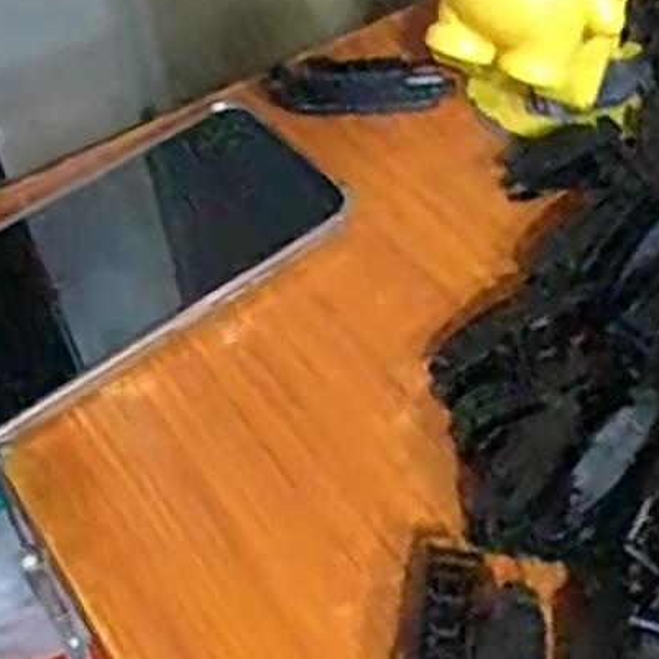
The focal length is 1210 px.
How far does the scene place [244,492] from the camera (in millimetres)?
380

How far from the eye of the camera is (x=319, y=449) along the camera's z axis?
38.9 centimetres

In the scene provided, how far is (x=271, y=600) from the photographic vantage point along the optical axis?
1.174ft

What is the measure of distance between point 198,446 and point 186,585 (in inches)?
1.88

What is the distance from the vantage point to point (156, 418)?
399 millimetres

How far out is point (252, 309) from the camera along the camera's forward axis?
16.65 inches

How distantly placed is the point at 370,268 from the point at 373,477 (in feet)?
0.290

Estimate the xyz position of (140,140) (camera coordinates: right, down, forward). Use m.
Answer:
(-0.073, -0.074, 0.471)

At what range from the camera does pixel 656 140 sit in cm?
43.2

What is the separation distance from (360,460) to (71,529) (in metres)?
0.090

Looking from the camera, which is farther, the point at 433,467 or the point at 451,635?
the point at 433,467

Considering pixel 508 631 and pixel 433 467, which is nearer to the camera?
pixel 508 631

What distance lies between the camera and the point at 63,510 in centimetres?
37.6

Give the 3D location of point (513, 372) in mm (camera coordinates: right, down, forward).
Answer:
(58, 13, 378)

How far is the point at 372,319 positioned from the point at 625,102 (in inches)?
5.43

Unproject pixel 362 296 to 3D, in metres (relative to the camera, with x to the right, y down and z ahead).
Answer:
(0.012, -0.012, 0.431)

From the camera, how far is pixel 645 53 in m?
0.477

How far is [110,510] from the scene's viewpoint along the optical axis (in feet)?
1.242

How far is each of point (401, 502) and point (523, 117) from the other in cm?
17.7

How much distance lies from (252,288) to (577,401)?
12.5 cm
